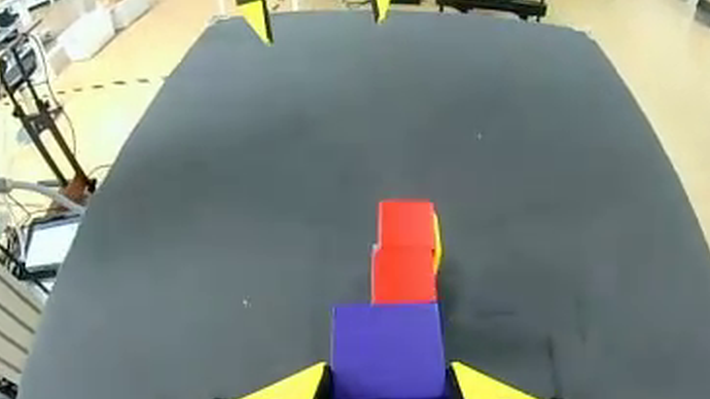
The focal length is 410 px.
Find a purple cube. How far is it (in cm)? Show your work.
Position in the image: (388, 361)
Opposite edges: (331, 362), (444, 362)
Apparent size = 444 - 331 = 113 px
Actual size ~ 2.9 cm
Depth = focal length * actual size / apparent size = 410 * 2.9 / 113 = 10.5 cm
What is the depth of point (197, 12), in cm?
230.5
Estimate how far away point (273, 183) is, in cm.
38.5
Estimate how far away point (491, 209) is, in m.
0.375
